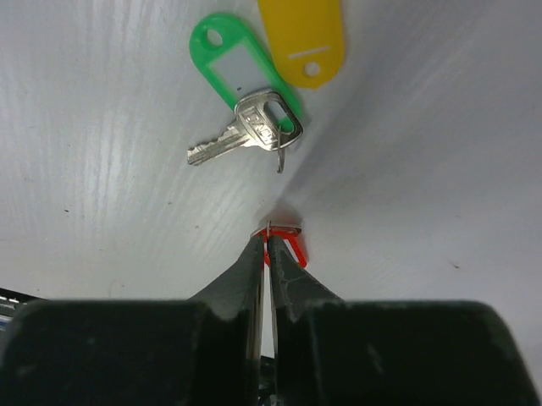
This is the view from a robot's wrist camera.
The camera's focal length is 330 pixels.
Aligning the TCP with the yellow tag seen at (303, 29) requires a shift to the right.
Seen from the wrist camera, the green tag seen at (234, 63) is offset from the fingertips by 1 cm left.
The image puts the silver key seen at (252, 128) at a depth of 12 cm.
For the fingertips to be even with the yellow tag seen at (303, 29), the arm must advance 2 cm.
